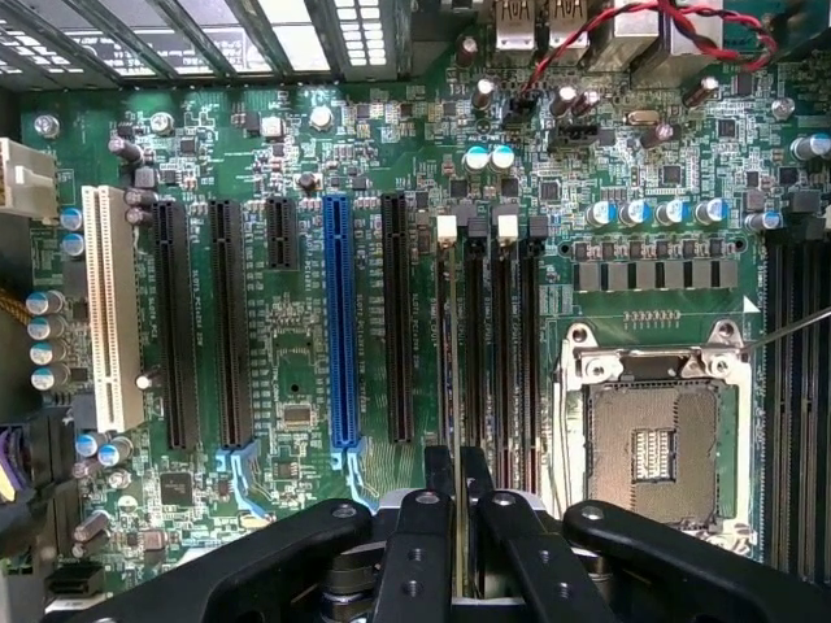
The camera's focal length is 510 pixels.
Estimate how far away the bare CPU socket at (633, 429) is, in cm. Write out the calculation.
Actual size ≈ 7.7 cm
Endpoints: (555, 427), (751, 432)
Size in the image = √((751 - 555)² + (432 - 427)²) = 196 px
Depth = focal length × actual size / size in the image = 510 × 7.7 / 196 = 20.0 cm
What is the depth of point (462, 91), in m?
0.187
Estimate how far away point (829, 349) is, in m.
0.190
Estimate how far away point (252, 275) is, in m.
0.190
